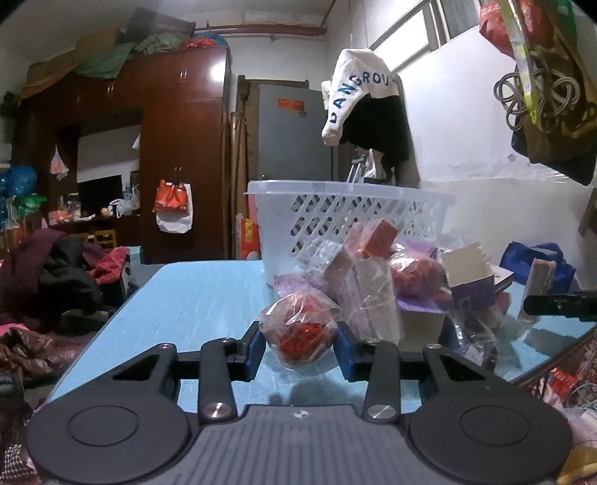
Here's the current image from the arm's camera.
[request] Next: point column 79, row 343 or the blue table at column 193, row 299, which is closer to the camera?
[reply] The blue table at column 193, row 299.
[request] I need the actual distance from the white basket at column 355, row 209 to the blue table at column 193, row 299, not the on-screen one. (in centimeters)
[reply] 21.5 cm.
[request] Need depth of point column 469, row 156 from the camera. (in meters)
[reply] 0.902 m.
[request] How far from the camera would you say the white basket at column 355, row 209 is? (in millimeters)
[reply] 315 mm.
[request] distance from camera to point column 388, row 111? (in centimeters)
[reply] 128.7 cm.
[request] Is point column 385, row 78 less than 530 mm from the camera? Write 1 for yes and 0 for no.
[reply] 0
